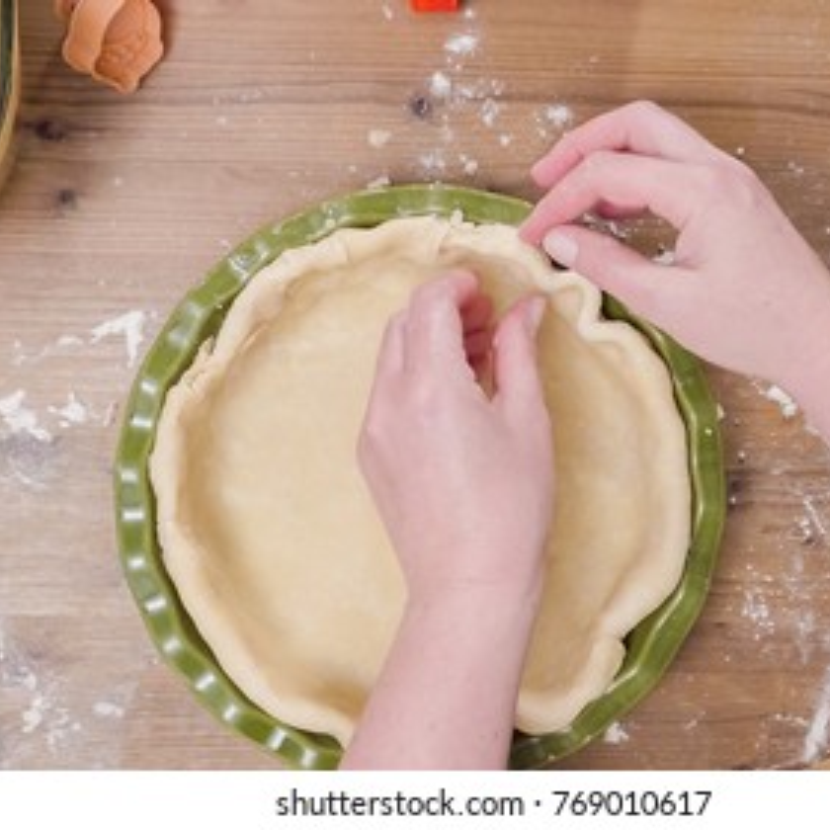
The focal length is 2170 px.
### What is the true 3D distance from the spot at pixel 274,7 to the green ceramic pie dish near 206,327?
15.4 cm

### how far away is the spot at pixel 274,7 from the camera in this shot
99.2 cm

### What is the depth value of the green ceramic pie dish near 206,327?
95.9 cm

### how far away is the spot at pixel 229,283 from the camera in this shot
95.9 cm

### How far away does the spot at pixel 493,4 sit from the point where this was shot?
99.4 cm

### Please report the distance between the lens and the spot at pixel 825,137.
99.6 cm

